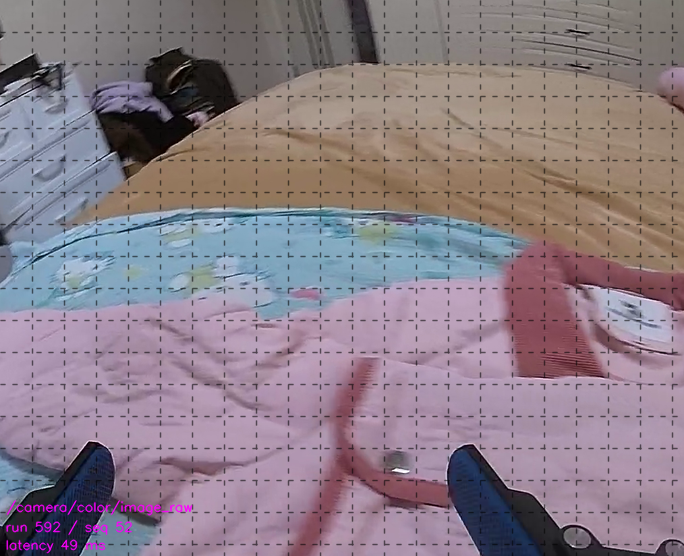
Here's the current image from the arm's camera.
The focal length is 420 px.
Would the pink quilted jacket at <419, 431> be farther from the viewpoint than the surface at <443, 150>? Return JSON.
{"answer": false}
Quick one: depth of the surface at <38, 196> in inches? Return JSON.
{"answer_in": 41.8}
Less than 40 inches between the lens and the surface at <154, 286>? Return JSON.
{"answer": true}
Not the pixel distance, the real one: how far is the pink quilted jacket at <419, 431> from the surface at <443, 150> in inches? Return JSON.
{"answer_in": 20.0}
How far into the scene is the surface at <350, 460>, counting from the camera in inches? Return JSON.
{"answer_in": 7.6}
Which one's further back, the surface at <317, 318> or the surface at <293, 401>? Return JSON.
{"answer": "surface at <317, 318>"}
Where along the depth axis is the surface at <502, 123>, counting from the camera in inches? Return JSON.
{"answer_in": 28.1}
